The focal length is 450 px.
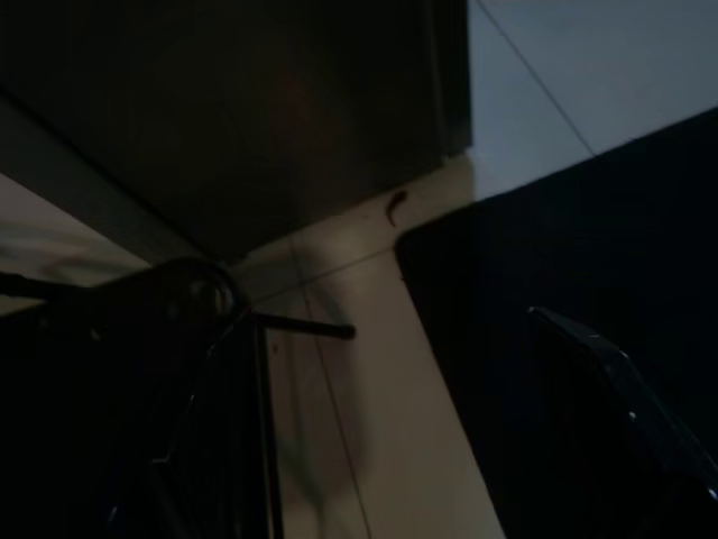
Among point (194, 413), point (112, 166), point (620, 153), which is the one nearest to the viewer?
point (194, 413)

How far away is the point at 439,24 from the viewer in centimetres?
60.4

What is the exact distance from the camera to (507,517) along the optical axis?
63.1 cm

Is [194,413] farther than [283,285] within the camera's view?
No

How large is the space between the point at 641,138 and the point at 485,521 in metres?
0.707

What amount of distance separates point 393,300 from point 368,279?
6.5 cm

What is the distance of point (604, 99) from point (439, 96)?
0.376 meters

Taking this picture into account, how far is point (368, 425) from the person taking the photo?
0.741 metres

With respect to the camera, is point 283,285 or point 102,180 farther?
point 283,285

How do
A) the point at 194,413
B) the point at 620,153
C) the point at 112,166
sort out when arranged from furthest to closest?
the point at 620,153 → the point at 112,166 → the point at 194,413

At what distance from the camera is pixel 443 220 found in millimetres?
844

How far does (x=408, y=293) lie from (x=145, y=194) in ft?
1.554

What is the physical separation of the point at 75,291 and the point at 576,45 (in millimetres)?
1013

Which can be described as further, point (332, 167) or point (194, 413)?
point (332, 167)

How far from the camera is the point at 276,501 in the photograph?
56.7 cm

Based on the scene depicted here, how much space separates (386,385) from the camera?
759mm

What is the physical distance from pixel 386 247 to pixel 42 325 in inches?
22.16

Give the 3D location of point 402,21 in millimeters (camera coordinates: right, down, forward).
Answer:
(58, -328, 584)

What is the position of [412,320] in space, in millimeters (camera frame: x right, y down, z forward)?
(95, 86, 791)

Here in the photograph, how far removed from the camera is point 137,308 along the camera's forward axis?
433 mm

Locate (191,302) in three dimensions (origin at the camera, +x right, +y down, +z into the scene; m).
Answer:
(-0.155, 0.029, 0.418)

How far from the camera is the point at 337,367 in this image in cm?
79.5

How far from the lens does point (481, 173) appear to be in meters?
0.870
